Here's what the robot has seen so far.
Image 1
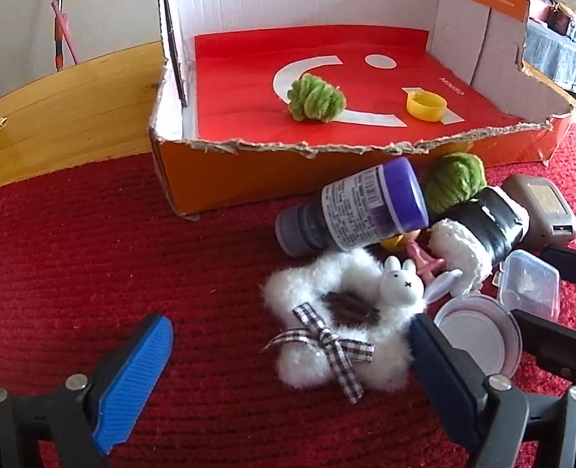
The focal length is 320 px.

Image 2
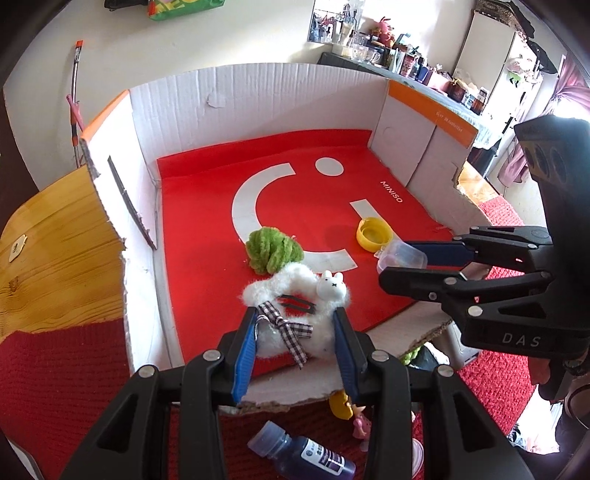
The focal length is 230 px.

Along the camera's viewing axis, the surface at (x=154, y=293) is 0.133 m out.
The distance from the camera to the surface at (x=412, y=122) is 0.192 m.
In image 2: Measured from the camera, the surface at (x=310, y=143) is 0.238 m away.
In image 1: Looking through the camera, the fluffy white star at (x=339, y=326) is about 0.106 m away.
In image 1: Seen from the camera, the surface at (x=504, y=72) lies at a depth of 0.207 m.
